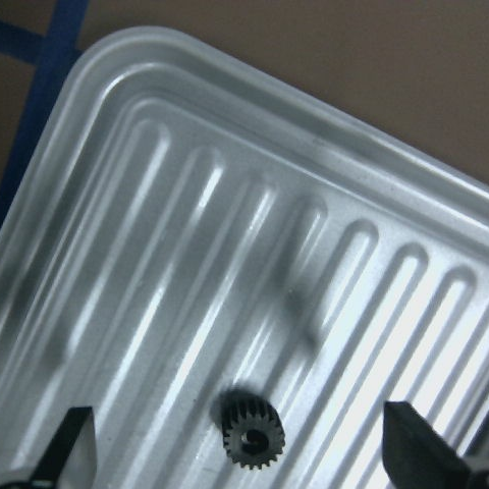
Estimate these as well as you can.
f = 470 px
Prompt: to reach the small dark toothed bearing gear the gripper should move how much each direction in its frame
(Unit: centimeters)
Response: Right: 0.6 cm, then down: 0.7 cm, then forward: 0.4 cm.

